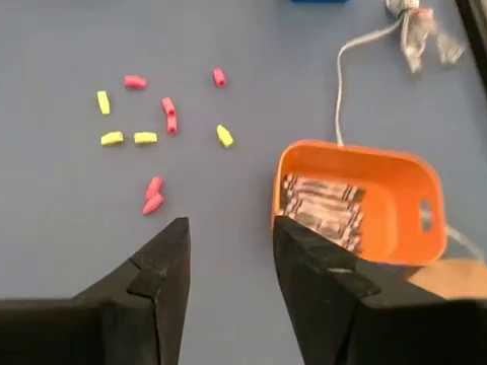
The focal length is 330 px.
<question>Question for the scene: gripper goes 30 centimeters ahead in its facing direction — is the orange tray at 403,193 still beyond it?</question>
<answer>no</answer>
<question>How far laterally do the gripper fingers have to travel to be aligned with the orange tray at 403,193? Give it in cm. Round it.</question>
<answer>Lining my fingers up with the orange tray at 403,193 takes a sideways move of 20 centimeters to the right.</answer>
